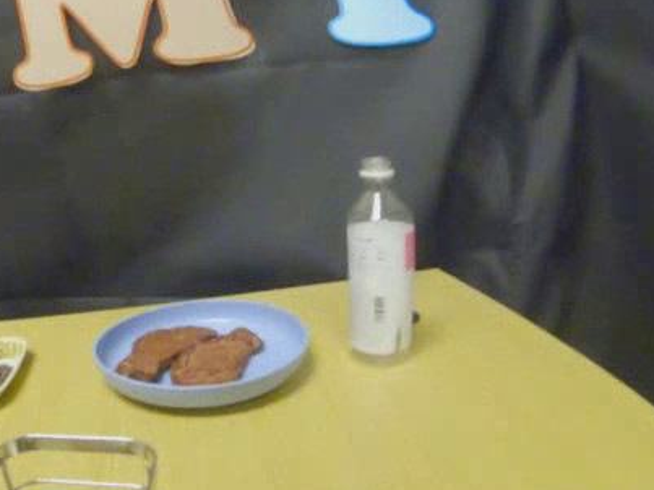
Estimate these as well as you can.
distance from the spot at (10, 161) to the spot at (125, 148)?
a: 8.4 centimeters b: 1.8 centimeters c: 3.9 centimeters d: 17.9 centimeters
d

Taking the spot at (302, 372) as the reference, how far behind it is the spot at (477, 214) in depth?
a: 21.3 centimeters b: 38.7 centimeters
b

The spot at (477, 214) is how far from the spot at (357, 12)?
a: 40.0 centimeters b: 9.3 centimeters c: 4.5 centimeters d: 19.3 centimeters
a

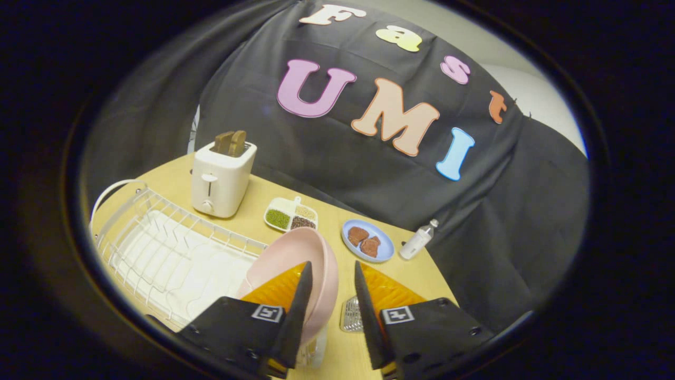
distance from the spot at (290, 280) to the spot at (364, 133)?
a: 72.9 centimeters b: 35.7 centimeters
a

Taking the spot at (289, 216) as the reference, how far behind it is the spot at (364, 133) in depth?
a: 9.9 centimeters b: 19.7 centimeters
b

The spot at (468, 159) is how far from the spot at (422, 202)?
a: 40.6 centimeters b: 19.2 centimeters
a

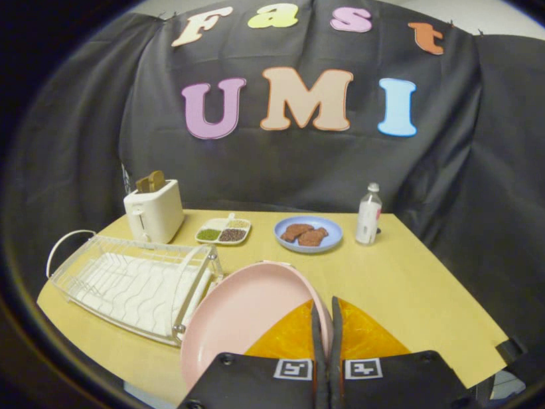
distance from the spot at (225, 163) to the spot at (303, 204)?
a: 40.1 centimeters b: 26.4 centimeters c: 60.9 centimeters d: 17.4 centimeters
a

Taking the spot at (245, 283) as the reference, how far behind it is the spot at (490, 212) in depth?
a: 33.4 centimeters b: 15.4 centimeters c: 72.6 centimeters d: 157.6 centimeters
a

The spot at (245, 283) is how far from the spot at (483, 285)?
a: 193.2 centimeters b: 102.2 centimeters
b

